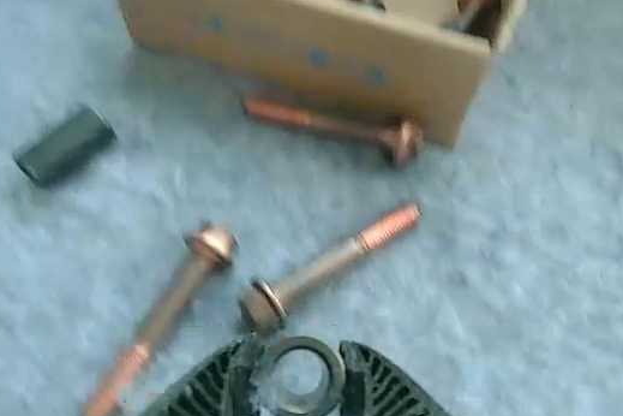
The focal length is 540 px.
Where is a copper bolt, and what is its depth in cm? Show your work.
Location: (213, 245)
Endpoints: (85, 409), (223, 230)
Size in pixels = sqrt((223 - 85)^2 + (409 - 230)^2) = 226 px
True size ≈ 7.1 cm
Depth = focal length * true size / size in pixels = 540 * 7.1 / 226 = 17.0 cm
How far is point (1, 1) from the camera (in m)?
0.259
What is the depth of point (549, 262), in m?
0.201
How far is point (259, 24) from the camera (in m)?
0.206
